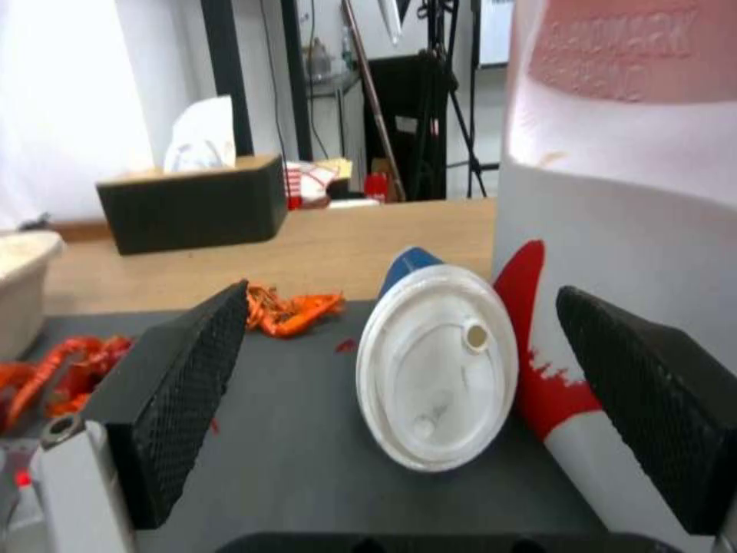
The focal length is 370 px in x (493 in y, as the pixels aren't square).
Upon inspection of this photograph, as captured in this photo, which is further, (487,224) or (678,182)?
(487,224)

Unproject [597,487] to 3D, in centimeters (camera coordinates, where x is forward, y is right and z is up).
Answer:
(17.1, 10.6, -7.3)

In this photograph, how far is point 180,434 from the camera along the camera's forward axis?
0.276ft

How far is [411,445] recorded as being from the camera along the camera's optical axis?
21.2cm

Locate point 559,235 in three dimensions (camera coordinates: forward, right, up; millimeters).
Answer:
(168, 86, 14)

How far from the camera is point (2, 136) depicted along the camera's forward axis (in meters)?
0.61

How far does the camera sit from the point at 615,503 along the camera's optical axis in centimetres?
16.1

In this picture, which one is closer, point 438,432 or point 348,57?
point 438,432

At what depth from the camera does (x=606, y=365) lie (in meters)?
0.10

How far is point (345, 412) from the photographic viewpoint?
0.880 feet

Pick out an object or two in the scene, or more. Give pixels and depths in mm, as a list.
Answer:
- blue paper cup (434, 364): 209 mm

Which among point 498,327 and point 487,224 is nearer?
point 498,327

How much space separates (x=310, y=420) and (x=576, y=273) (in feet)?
0.61

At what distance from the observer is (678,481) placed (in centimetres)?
7.7

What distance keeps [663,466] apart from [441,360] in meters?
0.13

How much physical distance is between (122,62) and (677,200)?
26.82 inches

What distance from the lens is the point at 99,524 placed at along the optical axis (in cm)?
6.0

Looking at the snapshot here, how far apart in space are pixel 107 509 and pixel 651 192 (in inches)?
6.22
